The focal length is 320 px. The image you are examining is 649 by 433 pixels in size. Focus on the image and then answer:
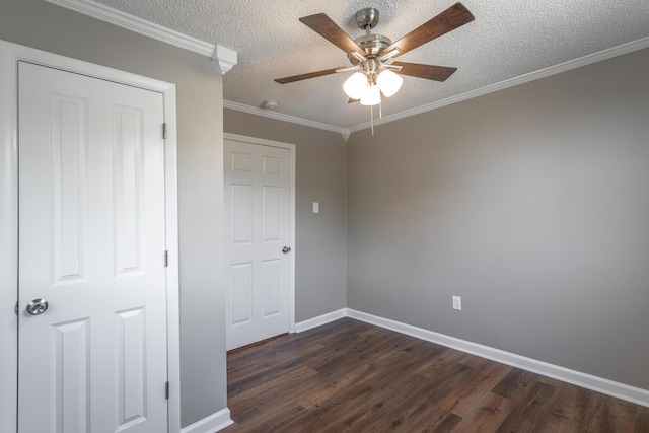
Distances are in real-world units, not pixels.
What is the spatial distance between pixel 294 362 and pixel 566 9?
3027 millimetres

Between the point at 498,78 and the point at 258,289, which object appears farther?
the point at 258,289

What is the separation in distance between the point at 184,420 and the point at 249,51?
7.54ft

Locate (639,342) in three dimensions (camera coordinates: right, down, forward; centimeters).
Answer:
(207, 83, 207)

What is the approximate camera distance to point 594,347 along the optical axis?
2240 mm

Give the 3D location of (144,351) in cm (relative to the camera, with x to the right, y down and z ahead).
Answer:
(-97, 73, 170)

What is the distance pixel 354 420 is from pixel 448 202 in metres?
2.02

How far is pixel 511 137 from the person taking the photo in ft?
8.55

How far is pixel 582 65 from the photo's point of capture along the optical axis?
224cm

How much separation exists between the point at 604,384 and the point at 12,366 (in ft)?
11.3

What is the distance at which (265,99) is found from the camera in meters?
2.93

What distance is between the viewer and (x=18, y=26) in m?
1.39

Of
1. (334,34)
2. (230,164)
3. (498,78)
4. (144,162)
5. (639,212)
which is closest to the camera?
(334,34)

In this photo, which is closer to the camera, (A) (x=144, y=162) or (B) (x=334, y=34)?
(B) (x=334, y=34)

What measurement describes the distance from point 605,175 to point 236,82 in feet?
9.16

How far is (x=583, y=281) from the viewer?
2.28 metres

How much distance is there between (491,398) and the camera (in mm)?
2201

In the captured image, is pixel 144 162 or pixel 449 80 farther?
pixel 449 80

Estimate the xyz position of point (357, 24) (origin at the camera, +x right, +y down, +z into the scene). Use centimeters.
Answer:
(18, -106, 174)

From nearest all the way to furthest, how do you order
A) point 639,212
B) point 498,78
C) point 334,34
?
1. point 334,34
2. point 639,212
3. point 498,78

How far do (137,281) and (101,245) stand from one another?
253 millimetres

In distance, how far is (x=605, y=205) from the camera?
217 cm

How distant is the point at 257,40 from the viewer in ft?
6.31
